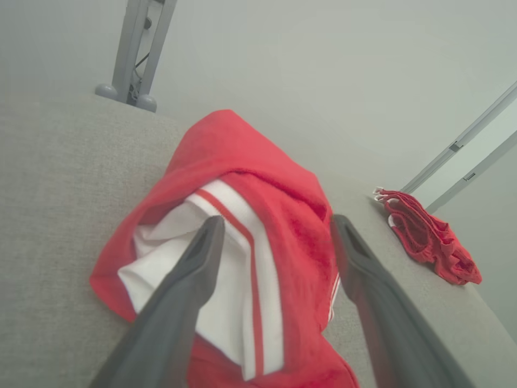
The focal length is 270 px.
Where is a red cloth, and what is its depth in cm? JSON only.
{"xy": [429, 241], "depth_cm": 36.6}
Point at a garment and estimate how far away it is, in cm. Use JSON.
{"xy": [232, 177], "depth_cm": 12.3}
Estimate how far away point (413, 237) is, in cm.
39.2
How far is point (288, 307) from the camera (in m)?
0.11
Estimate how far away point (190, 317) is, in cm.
7.3
